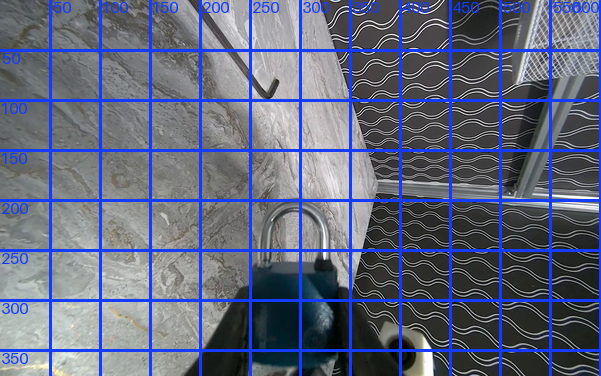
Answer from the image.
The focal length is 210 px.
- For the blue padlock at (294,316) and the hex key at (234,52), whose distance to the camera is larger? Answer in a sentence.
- The hex key sits farther back.
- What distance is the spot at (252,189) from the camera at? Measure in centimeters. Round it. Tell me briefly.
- 30 centimeters or so.
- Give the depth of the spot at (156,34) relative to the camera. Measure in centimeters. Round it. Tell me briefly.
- Estimated at 20 centimeters.
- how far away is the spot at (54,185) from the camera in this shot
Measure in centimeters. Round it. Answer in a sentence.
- It's roughly 15 centimeters from the lens.
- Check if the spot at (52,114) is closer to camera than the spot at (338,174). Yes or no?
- yes
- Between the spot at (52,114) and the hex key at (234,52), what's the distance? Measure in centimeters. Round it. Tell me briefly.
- Roughly 18 centimeters in a straight line.
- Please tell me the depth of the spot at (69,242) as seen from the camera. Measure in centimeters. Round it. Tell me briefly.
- About 16 centimeters.
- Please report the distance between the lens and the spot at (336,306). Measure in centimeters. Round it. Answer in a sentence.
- The depth is 8 centimeters.
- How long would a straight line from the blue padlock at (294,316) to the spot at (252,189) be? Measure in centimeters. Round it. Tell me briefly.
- 23 centimeters
